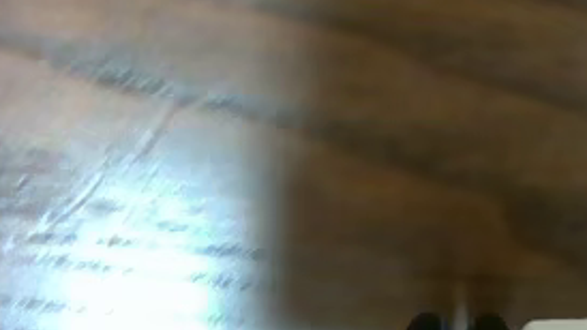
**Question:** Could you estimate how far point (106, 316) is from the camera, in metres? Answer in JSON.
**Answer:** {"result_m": 0.108}

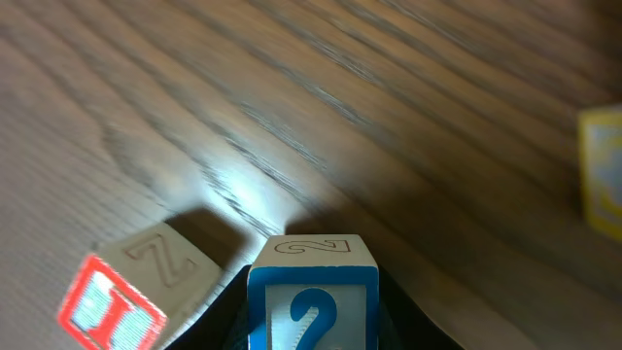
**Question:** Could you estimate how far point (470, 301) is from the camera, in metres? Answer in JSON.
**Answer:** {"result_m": 0.094}

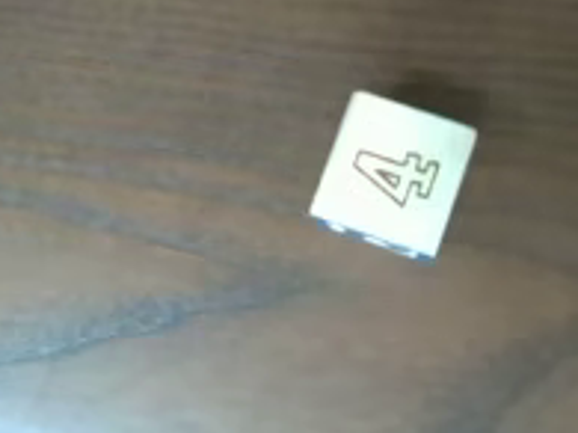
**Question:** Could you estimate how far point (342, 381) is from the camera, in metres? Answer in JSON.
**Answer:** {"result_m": 0.240}

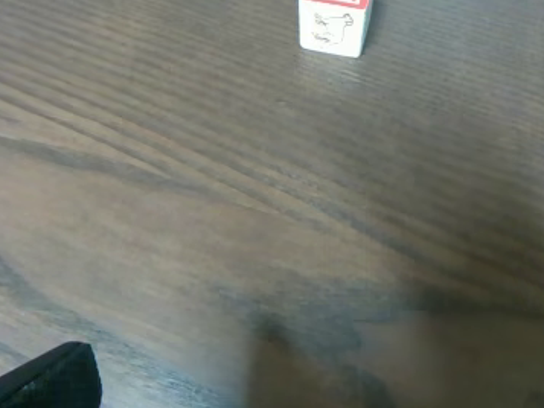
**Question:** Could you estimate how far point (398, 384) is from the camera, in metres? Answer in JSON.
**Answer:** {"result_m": 0.171}

